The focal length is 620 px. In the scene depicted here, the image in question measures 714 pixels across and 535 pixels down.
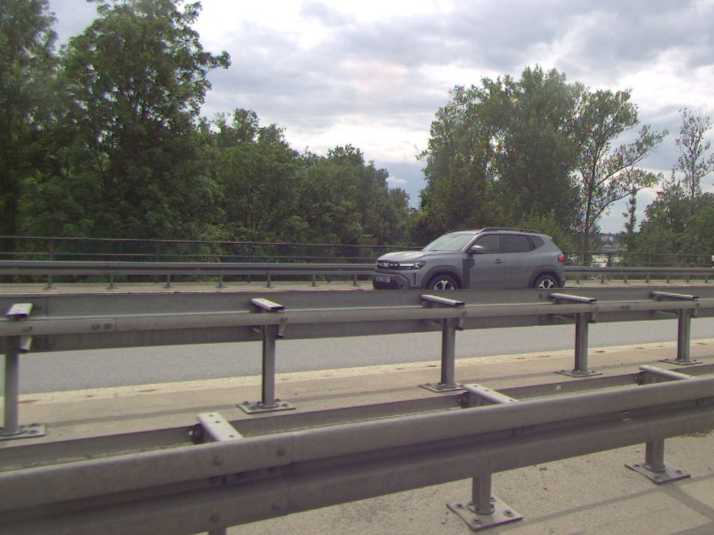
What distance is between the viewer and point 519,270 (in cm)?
1266

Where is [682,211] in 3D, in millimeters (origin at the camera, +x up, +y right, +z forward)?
(5935, 35963, 65798)

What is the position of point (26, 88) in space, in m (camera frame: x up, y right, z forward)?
(6.60, -12.55, 24.73)

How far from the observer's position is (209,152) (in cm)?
2724

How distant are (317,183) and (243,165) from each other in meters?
4.44

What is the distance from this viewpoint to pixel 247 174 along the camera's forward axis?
3794 cm

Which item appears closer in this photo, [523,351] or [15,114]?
[523,351]

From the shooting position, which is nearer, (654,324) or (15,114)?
(654,324)

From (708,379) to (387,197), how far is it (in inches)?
2286

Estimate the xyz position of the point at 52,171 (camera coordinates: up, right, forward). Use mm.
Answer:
(3465, -11321, 24252)

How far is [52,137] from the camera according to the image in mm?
23682

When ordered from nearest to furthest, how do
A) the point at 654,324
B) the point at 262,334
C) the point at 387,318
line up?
1. the point at 262,334
2. the point at 387,318
3. the point at 654,324

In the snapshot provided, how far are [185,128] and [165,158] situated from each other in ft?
12.5

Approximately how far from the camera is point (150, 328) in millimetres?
3899

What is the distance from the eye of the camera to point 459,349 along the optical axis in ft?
21.1

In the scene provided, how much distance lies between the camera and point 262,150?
39354 millimetres

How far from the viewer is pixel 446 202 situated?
1361 inches

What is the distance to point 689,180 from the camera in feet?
242

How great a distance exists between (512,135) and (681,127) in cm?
2433

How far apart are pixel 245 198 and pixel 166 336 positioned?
32.4 m

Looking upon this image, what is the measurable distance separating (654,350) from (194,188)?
774 inches

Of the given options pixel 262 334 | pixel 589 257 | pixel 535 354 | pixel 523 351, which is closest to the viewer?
pixel 262 334

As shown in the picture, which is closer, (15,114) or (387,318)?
(387,318)
